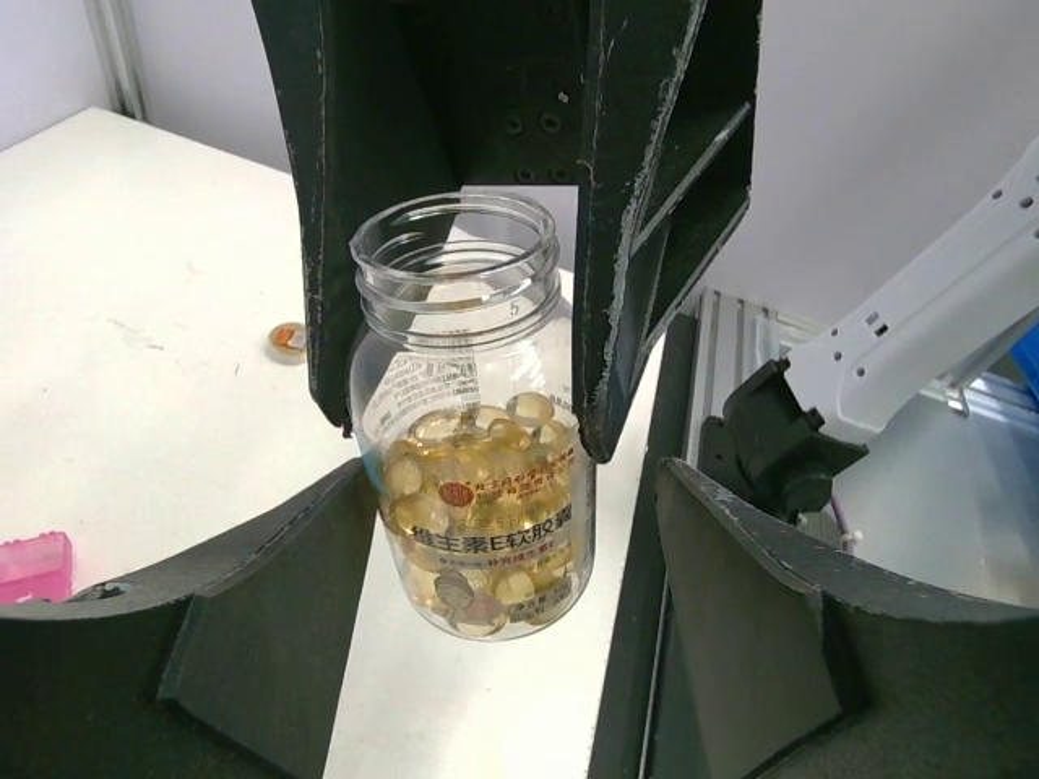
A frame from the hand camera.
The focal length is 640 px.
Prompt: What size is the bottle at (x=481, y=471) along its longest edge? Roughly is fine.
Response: About 4in

